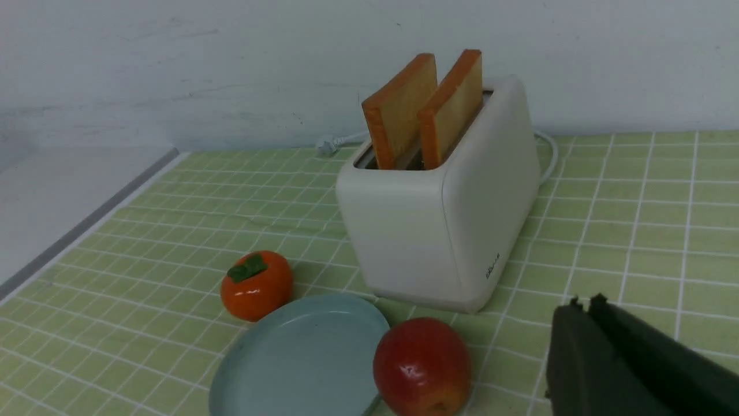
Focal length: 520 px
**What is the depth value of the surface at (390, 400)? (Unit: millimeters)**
426 millimeters.

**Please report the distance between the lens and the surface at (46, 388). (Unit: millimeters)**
627 millimeters.

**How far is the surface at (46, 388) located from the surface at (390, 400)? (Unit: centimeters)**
45.8 centimeters.

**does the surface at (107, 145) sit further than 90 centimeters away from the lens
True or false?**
True.

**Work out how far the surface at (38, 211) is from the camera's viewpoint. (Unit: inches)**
46.2 inches.

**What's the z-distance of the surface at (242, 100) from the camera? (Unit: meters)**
1.049 meters.

